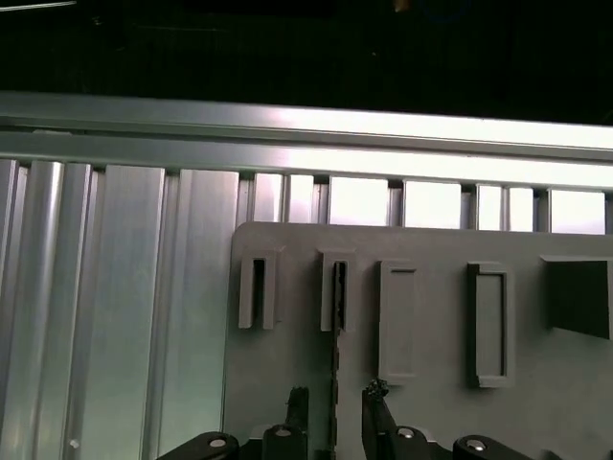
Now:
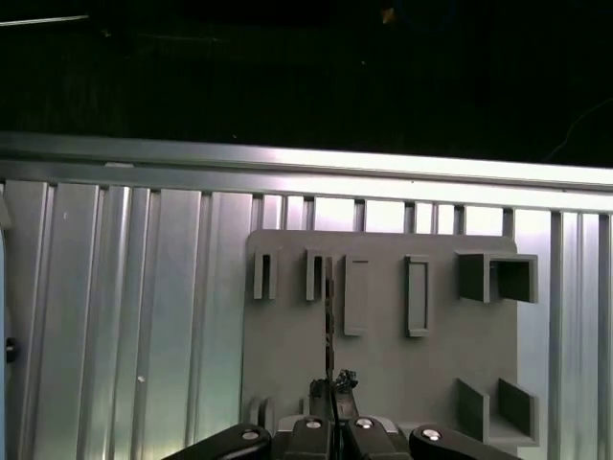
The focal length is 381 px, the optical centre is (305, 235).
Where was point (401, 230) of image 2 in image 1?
[457, 226]
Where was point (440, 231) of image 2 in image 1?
[513, 228]
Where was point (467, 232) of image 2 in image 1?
[554, 229]
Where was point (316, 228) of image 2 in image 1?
[332, 222]
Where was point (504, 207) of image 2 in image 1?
[606, 191]
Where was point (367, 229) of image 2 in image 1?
[407, 224]
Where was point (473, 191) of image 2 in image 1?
[560, 169]
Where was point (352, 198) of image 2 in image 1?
[385, 179]
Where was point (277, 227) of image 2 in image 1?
[275, 220]
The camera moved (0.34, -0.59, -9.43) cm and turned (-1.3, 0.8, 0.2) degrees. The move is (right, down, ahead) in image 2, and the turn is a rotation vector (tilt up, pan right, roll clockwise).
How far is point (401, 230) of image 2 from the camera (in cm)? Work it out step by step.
Match in image 1: (457, 226)
Lens distortion: small
With the camera's turn undone = (457, 226) rotated by (1.3, -0.8, -0.2) degrees = (451, 217)
Parallax in x = 451 - 401 = 50 px
Pixels from centre = 451 - 305 = 146 px
Depth = (focal length * move right - pixels from centre * move ahead) / parallax = (381 * 0.34 - 146 * (-9.43)) / 50 = (129.54 - (-1376.78)) / 50 = 1506.32 / 50 = 30.1 cm
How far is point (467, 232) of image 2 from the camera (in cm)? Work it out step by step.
Match in image 1: (554, 229)
Lens distortion: small
With the camera's turn undone = (554, 229) rotated by (1.3, -0.8, -0.2) degrees = (547, 220)
Parallax in x = 547 - 467 = 80 px
Pixels from centre = 547 - 305 = 242 px
Depth = (focal length * move right - pixels from centre * move ahead) / parallax = (381 * 0.34 - 242 * (-9.43)) / 80 = (129.54 - (-2282.06)) / 80 = 2411.6 / 80 = 30.1 cm
